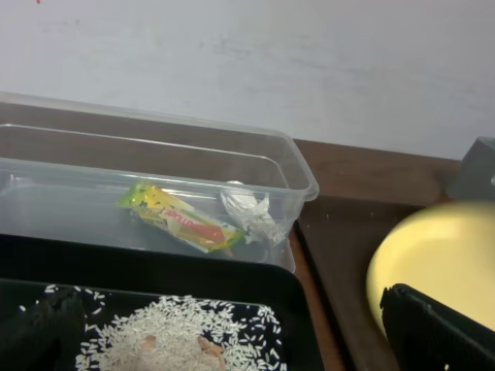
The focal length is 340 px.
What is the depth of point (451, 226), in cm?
35.0
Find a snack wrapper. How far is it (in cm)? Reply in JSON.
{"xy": [164, 211], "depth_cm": 27.0}
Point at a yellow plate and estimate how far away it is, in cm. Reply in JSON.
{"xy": [469, 251], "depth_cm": 34.1}
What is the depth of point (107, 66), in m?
0.54
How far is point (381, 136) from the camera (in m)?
0.66
